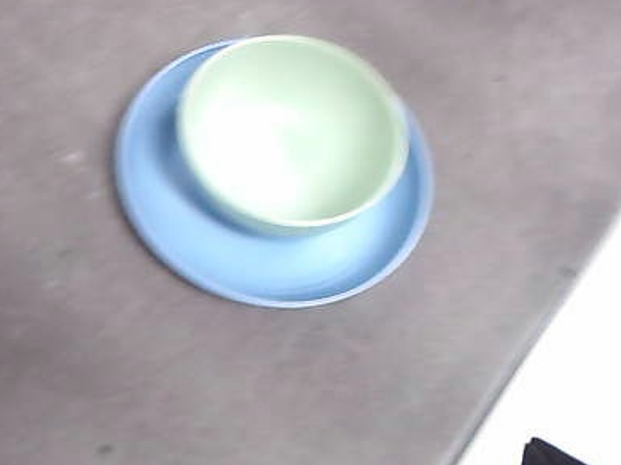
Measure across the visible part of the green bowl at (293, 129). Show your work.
Actual size ≈ 13.0 cm
Opposite edges: (247, 39), (338, 221)
Size in the image = sqrt((338 - 247)^2 + (221 - 39)^2) = 203 px
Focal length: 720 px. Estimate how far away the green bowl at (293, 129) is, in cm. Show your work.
Depth = focal length * actual size / size in the image = 720 * 13.0 / 203 = 46.1 cm
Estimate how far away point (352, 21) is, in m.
0.555
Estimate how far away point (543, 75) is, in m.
0.559
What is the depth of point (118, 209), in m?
0.459
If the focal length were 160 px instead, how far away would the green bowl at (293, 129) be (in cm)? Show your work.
Depth = focal length * actual size / size in the image = 160 * 13.0 / 203 = 10.2 cm
